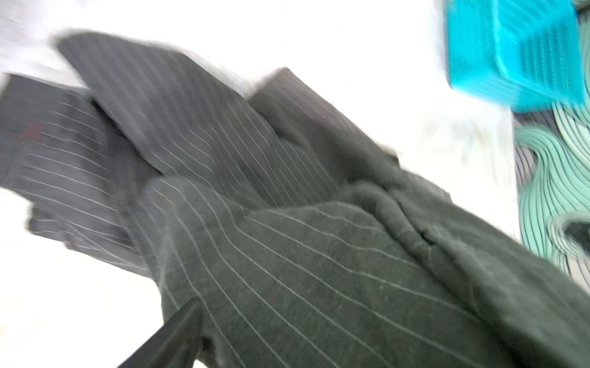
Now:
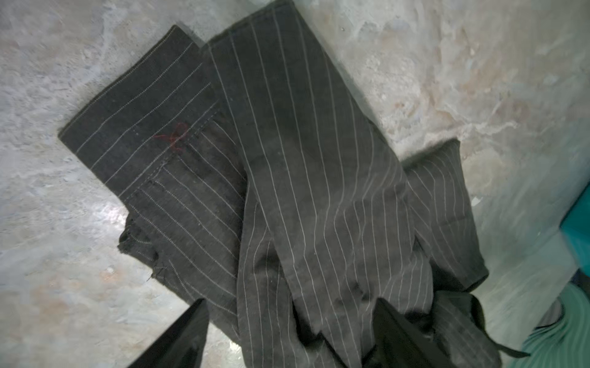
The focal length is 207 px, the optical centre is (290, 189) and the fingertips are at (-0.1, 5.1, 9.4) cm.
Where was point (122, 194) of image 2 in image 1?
[8, 186]
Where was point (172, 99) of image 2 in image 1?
[23, 113]
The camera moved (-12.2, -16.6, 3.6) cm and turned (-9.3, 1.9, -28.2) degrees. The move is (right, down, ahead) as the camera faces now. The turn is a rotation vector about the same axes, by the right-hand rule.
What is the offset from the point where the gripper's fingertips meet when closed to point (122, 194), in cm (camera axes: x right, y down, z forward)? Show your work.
Match in image 1: (8, 186)
Lens distortion: small
Without the rotation = (8, 186) rotated by (9.3, -1.9, 28.2) degrees = (14, 0)
Parallax in y = 0 − 194 = -194 px
Pixels from centre = 0 − 189 = -189 px
Depth = (focal length × move down − pixels from centre × move ahead) / parallax = (207 × (-16.6) − (-189) × 3.6) / (-194) = (-3436.2 − (-680.4)) / (-194) = -2755.8 / (-194) = 14.2 cm
Right of the camera = (x − centre x) × depth / focal length = (122 − 290) × 14.2 / 207 = -11.5 cm
Down from the camera = (y − centre y) × depth / focal length = (194 − 189) × 14.2 / 207 = 0.3 cm
From the fingertips = (right, down, depth) − fingertips = (-11.5, 0.3, 14.2) − (-0.1, 5.1, 9.4) = (-11.4, -4.8, 4.8) cm
Between the fingers? no
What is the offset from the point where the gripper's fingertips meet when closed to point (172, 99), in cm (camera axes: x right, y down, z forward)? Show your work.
Match in image 1: (23, 113)
Lens distortion: small
Without the rotation = (23, 113) rotated by (9.3, -1.9, 28.2) degrees = (55, -78)
Parallax in y = -78 − 99 = -177 px
Pixels from centre = -78 − 189 = -267 px
Depth = (focal length × move down − pixels from centre × move ahead) / parallax = (207 × (-16.6) − (-267) × 3.6) / (-177) = (-3436.2 − (-961.2)) / (-177) = -2475 / (-177) = 14.0 cm
Right of the camera ≈ -8.0 cm
Down from the camera ≈ -5.7 cm
From the fingertips = (right, down, depth) − fingertips = (-8.0, -5.7, 14.0) − (-0.1, 5.1, 9.4) = (-7.9, -10.8, 4.6) cm
Between the fingers? no
